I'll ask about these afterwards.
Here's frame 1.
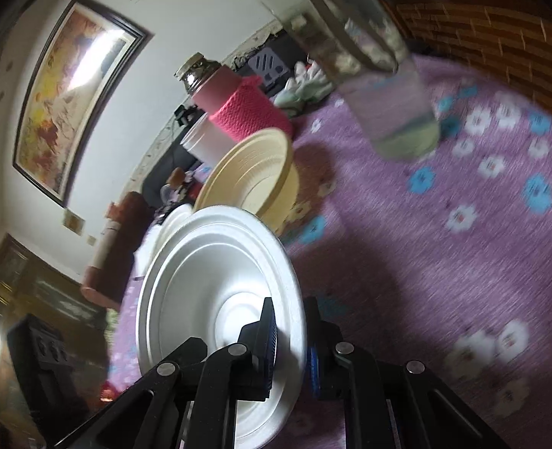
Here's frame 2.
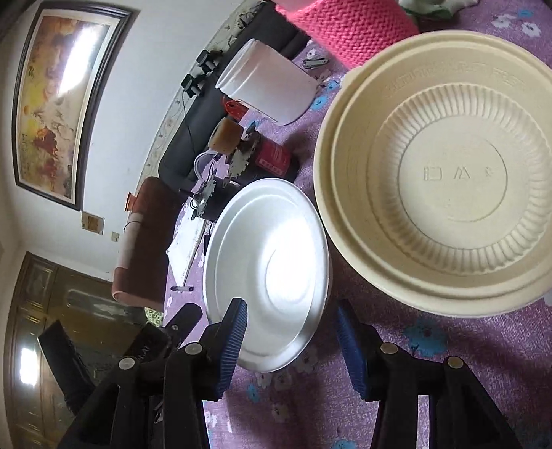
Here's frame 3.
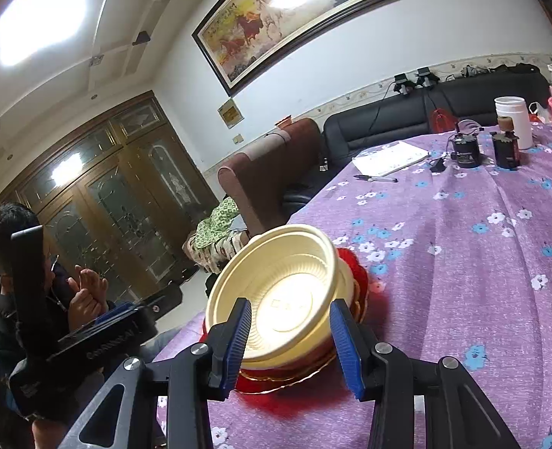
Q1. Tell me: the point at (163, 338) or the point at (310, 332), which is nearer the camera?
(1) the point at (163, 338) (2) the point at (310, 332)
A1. 2

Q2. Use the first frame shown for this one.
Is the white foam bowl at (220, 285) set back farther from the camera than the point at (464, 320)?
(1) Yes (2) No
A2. 1

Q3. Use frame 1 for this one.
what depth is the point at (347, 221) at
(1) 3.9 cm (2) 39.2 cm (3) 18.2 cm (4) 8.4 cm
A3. 3

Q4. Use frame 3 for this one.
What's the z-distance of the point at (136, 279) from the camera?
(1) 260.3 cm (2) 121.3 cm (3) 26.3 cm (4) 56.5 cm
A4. 1

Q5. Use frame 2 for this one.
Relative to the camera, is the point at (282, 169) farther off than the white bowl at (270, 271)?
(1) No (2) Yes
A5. 2

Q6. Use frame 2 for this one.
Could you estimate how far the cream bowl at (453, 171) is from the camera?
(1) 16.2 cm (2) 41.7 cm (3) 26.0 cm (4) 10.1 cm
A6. 4

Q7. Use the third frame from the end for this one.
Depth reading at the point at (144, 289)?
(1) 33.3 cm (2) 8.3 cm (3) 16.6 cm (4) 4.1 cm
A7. 3

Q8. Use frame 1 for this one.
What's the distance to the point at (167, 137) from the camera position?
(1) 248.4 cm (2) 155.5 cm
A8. 2

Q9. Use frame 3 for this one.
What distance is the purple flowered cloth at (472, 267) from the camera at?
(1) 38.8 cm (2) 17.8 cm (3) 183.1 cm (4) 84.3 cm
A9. 2

